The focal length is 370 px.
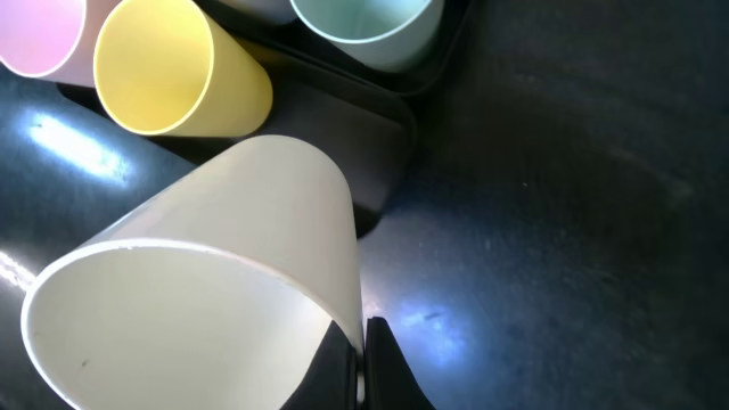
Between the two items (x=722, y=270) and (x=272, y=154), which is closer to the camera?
(x=272, y=154)

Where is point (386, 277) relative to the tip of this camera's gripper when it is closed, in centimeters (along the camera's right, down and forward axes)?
(1.6, 1.5, 15.0)

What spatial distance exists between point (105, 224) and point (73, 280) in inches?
10.08

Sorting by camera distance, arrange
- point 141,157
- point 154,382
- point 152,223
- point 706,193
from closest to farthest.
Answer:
point 152,223 < point 154,382 < point 706,193 < point 141,157

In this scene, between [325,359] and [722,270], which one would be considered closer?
[325,359]

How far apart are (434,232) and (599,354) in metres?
0.12

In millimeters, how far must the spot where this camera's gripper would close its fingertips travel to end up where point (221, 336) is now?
62

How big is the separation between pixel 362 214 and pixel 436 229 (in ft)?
0.16

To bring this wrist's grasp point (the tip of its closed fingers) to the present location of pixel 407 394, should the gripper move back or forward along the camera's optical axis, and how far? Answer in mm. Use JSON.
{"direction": "back", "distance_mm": 32}

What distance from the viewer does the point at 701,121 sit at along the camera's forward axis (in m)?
0.20

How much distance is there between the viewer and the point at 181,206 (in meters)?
0.09

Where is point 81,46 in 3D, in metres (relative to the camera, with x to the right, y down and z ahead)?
(-0.156, -0.090, 0.205)

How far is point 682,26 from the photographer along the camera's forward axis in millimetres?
199

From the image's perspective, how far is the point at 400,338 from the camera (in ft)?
0.82

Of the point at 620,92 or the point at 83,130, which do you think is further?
the point at 83,130

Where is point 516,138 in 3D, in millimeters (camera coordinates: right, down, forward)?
(92, -42, 223)

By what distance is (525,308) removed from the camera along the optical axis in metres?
0.23

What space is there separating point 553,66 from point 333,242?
0.617 ft

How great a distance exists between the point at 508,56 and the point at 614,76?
2.31 inches

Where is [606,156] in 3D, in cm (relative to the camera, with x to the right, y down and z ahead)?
(14.1, -3.0, 21.3)

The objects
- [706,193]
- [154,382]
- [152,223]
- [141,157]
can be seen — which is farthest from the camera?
[141,157]

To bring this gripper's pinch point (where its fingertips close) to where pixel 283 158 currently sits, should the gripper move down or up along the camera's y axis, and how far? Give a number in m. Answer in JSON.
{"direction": "up", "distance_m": 0.048}

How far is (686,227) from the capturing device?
20.6cm

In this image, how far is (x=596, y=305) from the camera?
220 mm

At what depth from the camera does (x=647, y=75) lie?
205mm

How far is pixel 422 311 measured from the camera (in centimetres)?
24.5

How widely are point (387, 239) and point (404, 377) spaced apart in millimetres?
176
